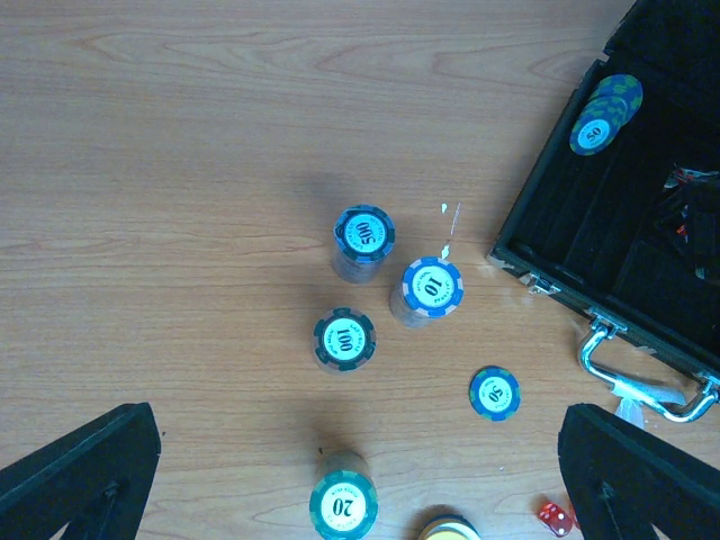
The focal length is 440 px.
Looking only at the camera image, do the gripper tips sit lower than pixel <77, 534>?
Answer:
No.
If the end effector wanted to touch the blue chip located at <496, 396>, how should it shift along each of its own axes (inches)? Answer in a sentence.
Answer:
Measured from the fingertips in the gripper frame, the blue chip located at <496, 396> lies 4.2 inches to the right, 6.2 inches down and 7.7 inches forward.
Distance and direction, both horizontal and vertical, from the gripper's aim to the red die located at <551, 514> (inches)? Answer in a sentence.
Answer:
To point right at the red die located at <551, 514>, I need to shift 5.6 inches to the right and 8.9 inches down.
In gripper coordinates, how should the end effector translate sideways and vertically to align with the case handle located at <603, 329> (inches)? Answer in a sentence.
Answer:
To line the gripper up with the case handle located at <603, 329> in its own frame, it should move 7.3 inches to the right and 4.2 inches down.
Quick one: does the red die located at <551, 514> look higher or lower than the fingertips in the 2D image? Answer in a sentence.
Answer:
The red die located at <551, 514> is lower in the 2D image.
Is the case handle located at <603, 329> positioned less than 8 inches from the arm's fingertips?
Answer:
No
